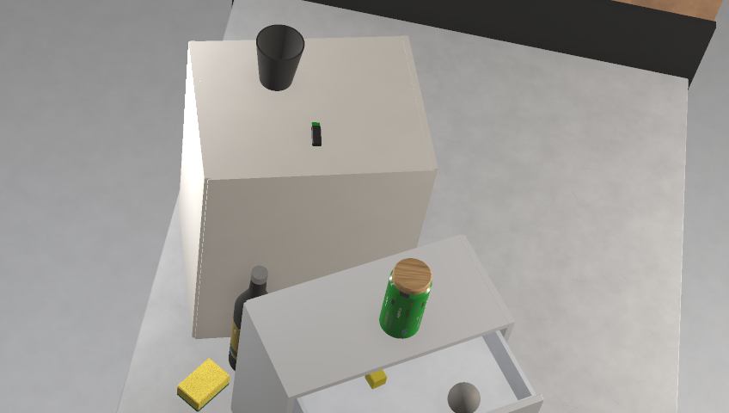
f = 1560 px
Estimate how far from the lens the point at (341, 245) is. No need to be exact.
2.9 m
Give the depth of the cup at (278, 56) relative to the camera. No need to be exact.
2.8 m
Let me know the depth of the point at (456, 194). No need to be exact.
3.3 m
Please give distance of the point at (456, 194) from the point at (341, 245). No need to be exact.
0.5 m
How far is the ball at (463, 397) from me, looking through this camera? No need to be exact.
2.7 m
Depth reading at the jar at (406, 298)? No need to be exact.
2.6 m
